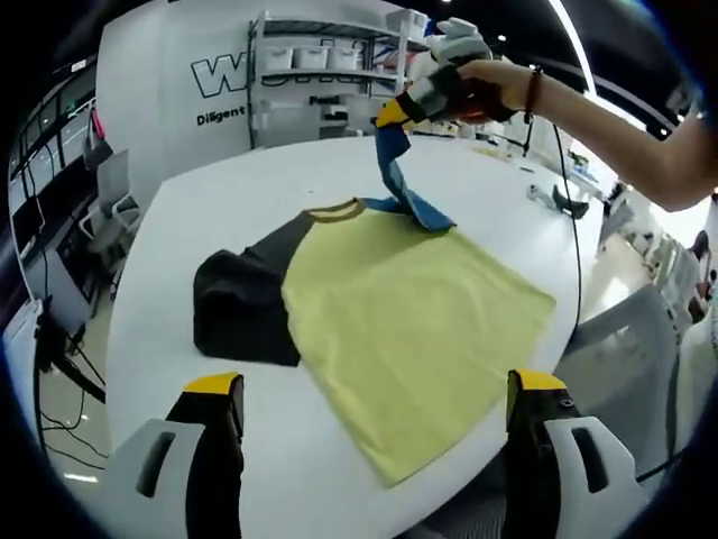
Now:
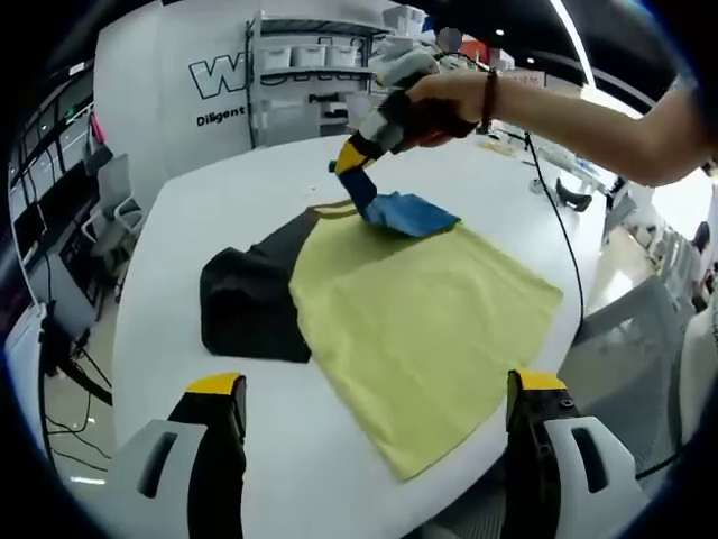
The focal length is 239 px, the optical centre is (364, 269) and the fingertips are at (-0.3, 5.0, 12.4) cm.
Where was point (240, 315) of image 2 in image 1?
[233, 318]
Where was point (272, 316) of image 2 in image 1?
[263, 319]
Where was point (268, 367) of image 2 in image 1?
[259, 370]
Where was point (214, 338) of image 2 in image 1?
[206, 340]
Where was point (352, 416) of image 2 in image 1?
[340, 420]
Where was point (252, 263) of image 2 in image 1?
[246, 266]
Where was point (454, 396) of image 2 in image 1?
[443, 403]
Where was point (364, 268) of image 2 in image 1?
[356, 274]
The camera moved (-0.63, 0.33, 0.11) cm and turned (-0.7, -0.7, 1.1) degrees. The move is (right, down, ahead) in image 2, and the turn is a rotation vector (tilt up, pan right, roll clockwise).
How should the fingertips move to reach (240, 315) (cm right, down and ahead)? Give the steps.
Same point in image 1: (233, 318)
Lens distortion: too large to triangulate
Depth ≈ 25.6 cm
Right of the camera ≈ -14.9 cm
Down from the camera ≈ 5.6 cm
Offset = (right, down, depth) - fingertips = (-14.9, 5.6, 25.6) - (-0.3, 5.0, 12.4) = (-14.6, 0.6, 13.2) cm
If I closed now, would that point be between the fingertips? no
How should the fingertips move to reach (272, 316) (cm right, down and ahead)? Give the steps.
Same point in image 1: (263, 319)
Lens distortion: small
Corrected for the turn = (263, 319) rotated by (0.7, 0.7, -1.1) degrees = (268, 318)
Disparity in x = 268 - 272 = -4 px, too small to triangulate
Depth ≈ 26.4 cm
Right of the camera ≈ -11.0 cm
Down from the camera ≈ 5.5 cm
Offset = (right, down, depth) - fingertips = (-11.0, 5.5, 26.4) - (-0.3, 5.0, 12.4) = (-10.7, 0.5, 14.0) cm
If I closed now, would that point be between the fingertips? no
